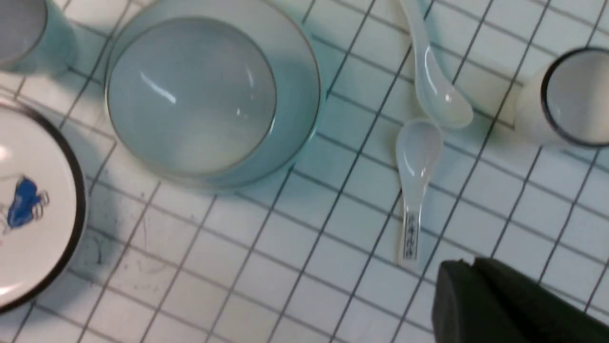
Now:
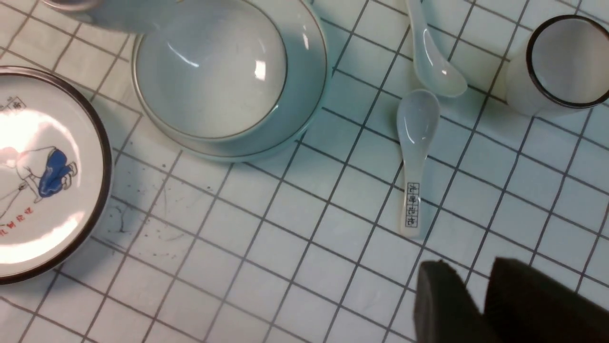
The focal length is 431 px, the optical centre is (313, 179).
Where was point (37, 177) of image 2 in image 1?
[5, 207]
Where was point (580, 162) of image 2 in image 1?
[591, 191]
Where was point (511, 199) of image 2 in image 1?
[515, 229]
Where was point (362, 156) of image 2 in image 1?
[358, 184]
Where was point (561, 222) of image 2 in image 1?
[567, 252]
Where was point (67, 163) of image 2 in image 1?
[38, 192]
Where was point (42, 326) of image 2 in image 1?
out of view
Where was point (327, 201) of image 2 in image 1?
[320, 231]
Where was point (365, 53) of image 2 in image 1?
[362, 74]
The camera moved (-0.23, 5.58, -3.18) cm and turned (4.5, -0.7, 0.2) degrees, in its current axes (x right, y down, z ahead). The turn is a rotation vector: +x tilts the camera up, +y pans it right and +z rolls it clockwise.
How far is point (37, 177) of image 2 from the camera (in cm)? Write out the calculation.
Match in image 1: (5, 207)
Lens distortion: small
Without the rotation = (5, 207) rotated by (-4.5, 0.7, -0.2) degrees = (11, 242)
Shift in y = 242 - 177 = 65 px
Pixels from centre = 242 - 179 = 63 px
Depth = (focal length × move down - pixels from centre × move ahead) / shift = (431 × 5.58 - 63 × (-3.18)) / 65 = (2404.98 - (-200.34)) / 65 = 2605.32 / 65 = 40.1 cm
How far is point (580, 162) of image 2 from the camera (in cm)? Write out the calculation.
Match in image 1: (591, 191)
Lens distortion: small
Without the rotation = (591, 191) rotated by (-4.5, 0.7, -0.2) degrees = (600, 224)
Shift in y = 224 - 162 = 62 px
Pixels from centre = 224 - 179 = 45 px
Depth = (focal length × move down - pixels from centre × move ahead) / shift = (431 × 5.58 - 45 × (-3.18)) / 62 = (2404.98 - (-143.1)) / 62 = 2548.08 / 62 = 41.1 cm
